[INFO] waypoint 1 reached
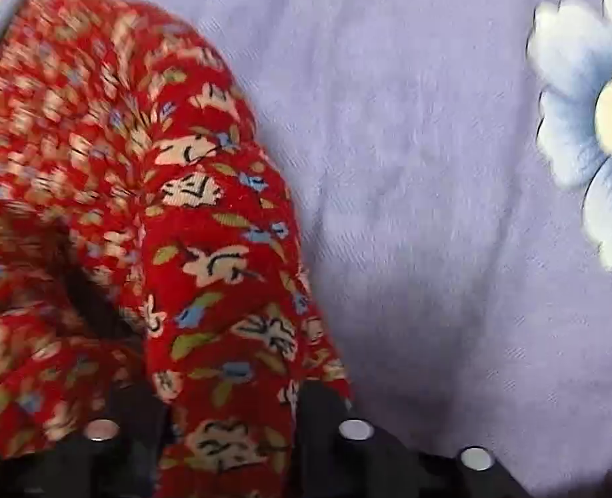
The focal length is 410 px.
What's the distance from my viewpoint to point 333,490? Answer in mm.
The camera is 73 millimeters from point 333,490.
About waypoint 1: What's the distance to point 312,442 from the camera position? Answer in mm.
86 millimeters from the camera.
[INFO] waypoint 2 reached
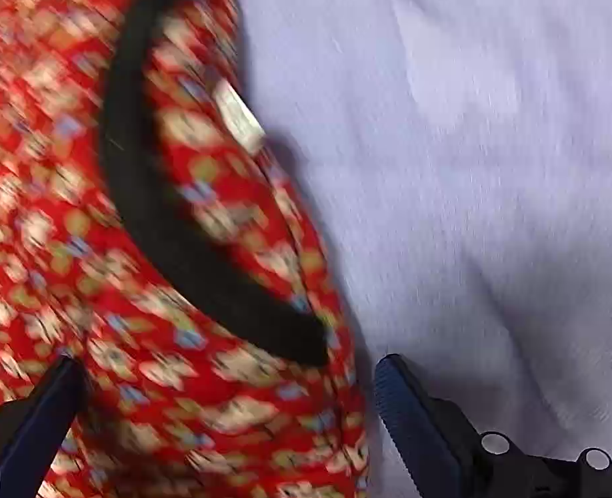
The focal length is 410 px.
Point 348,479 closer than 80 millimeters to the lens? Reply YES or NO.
NO
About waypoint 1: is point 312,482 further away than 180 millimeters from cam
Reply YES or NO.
NO
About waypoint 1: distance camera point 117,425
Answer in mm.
78 millimeters from the camera.
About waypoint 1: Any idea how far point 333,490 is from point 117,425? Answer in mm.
Looks like 49 millimeters.
